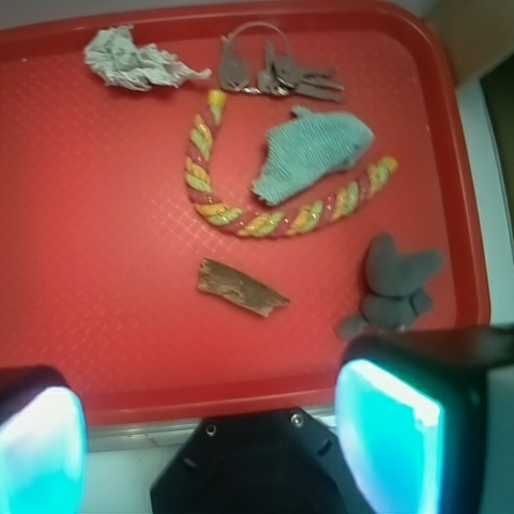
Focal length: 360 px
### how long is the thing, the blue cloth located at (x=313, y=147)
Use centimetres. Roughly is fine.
7 centimetres.

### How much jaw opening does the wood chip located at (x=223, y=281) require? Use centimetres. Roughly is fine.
2 centimetres.

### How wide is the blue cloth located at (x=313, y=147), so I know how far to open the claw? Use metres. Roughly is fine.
0.04 metres.

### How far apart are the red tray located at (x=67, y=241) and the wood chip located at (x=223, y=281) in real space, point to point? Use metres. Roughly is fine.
0.12 metres.

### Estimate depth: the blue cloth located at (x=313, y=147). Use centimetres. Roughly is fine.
24 centimetres.

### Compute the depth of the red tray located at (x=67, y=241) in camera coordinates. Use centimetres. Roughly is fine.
26 centimetres.

